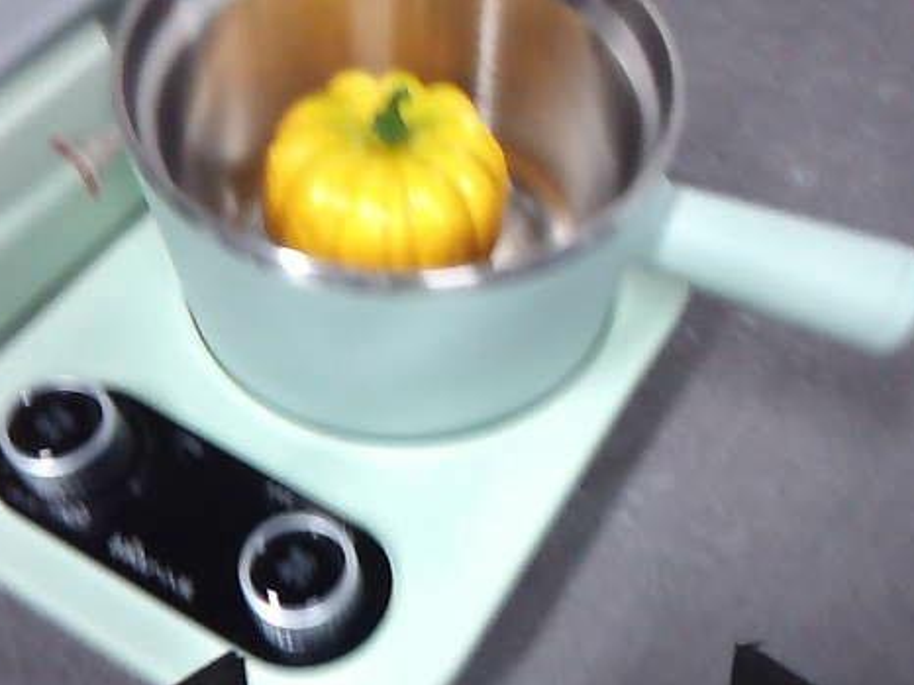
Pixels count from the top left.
the glossy yellow-orange pumpkin sideways correction	Left: 31 millimetres
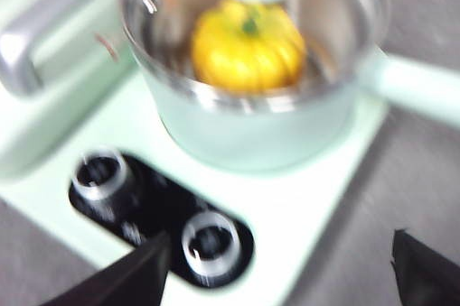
the steamer at pixel x=256, y=125 sideways correction	Left: 14 millimetres
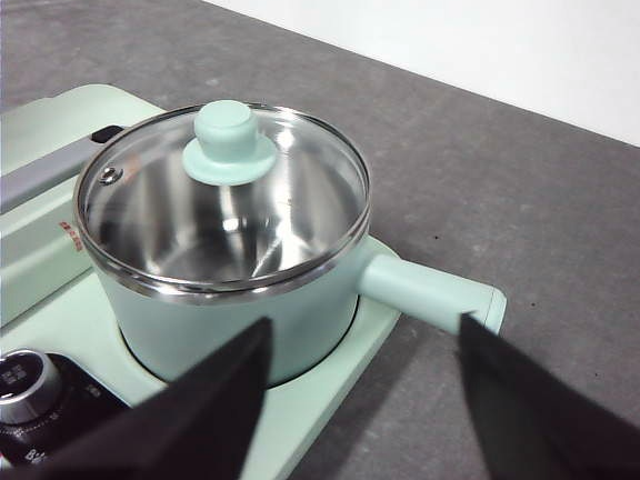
the lid at pixel x=257, y=213 sideways correction	Left: 56 millimetres
